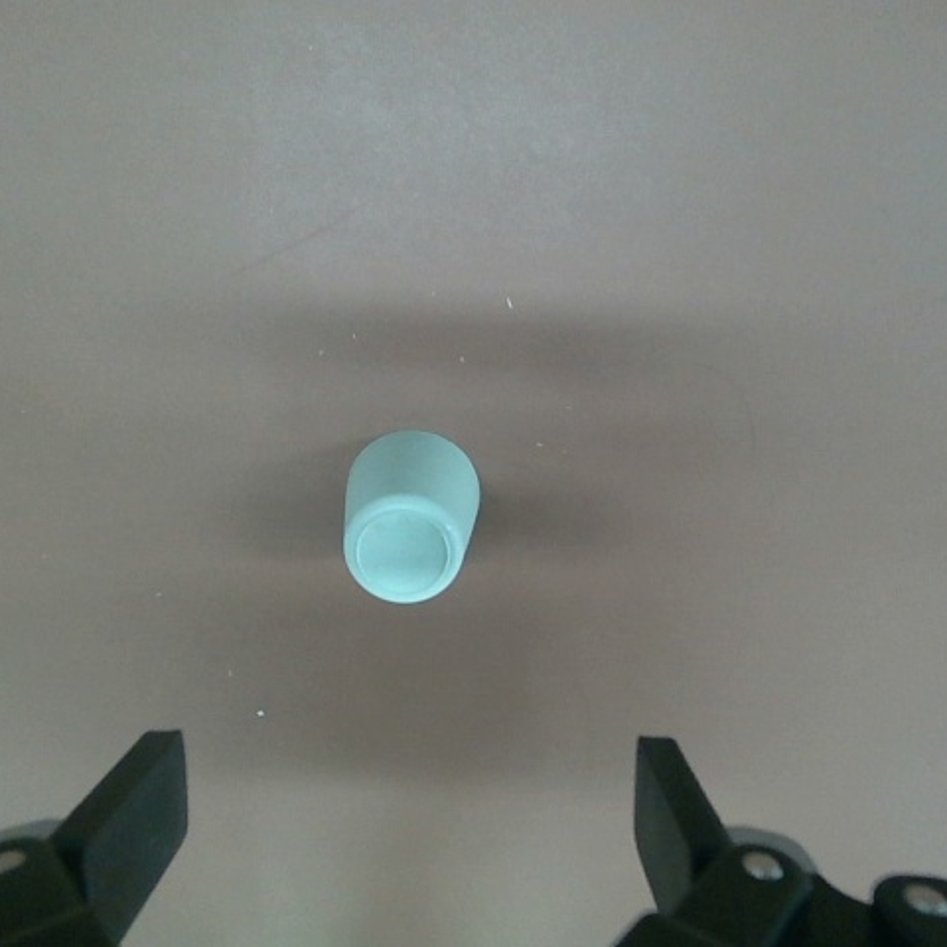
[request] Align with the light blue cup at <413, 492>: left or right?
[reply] left
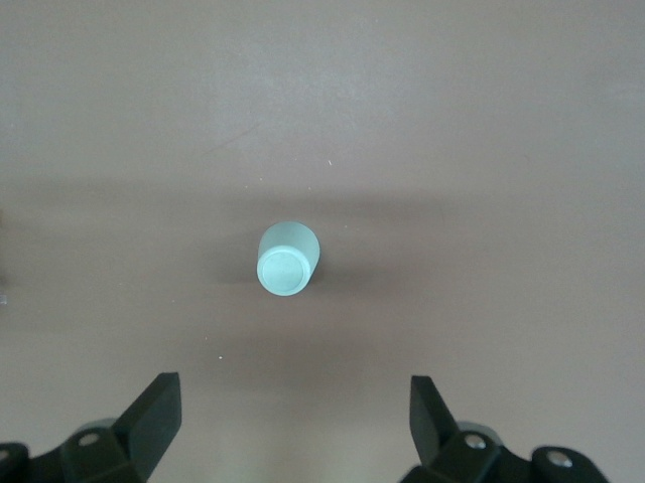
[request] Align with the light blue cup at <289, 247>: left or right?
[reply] left
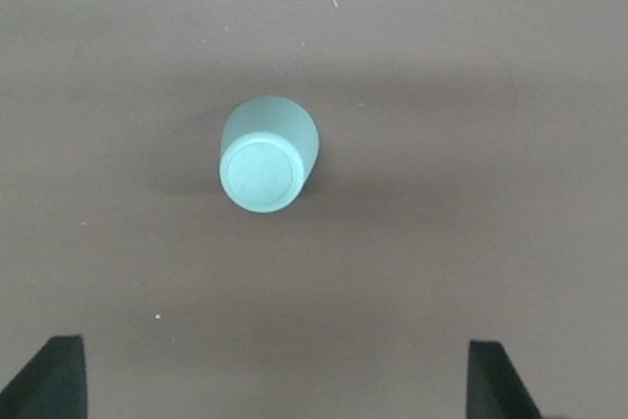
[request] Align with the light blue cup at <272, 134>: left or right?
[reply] left
